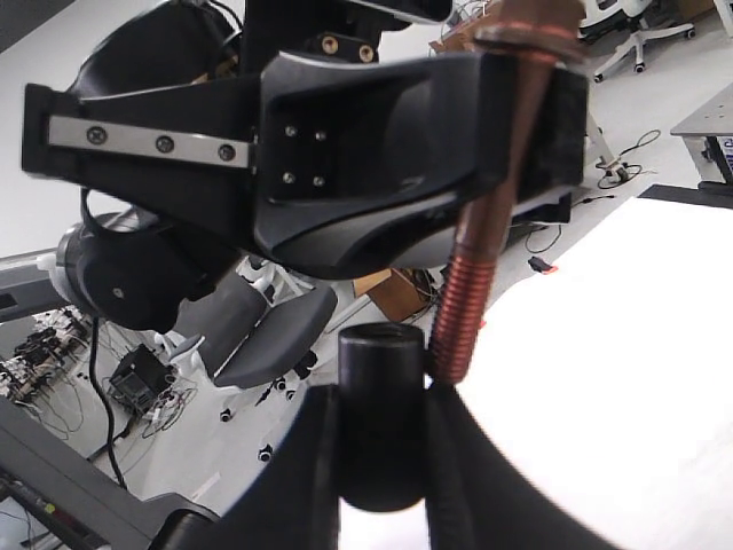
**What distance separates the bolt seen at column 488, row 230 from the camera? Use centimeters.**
10.5 centimeters

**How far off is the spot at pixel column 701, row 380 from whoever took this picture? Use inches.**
19.1 inches

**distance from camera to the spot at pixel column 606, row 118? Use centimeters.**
310.7 centimeters

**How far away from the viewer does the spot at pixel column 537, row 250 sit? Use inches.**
95.0 inches

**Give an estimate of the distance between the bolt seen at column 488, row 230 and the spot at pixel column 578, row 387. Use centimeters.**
51.9 centimeters

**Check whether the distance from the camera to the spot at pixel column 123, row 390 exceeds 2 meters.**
yep

